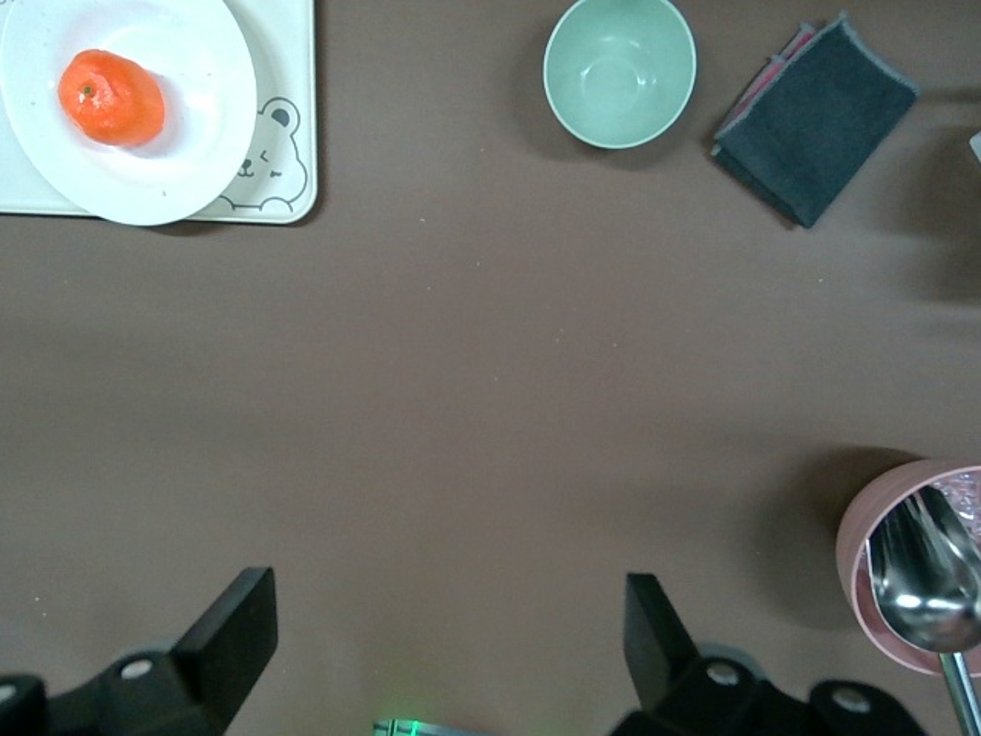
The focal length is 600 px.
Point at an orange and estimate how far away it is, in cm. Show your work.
Location: (112, 100)
Endpoints: (93, 140), (132, 62)
Apparent size = sqrt((132 - 93)^2 + (140 - 62)^2) = 87 px
True size ≈ 7.4 cm
Depth = focal length * true size / apparent size = 600 * 7.4 / 87 = 51.0 cm
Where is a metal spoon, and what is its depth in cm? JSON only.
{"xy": [923, 566], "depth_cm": 52.9}
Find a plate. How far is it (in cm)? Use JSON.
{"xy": [192, 129], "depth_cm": 54.6}
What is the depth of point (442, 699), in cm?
66.0
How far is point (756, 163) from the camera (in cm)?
51.1
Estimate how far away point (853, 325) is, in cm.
55.1
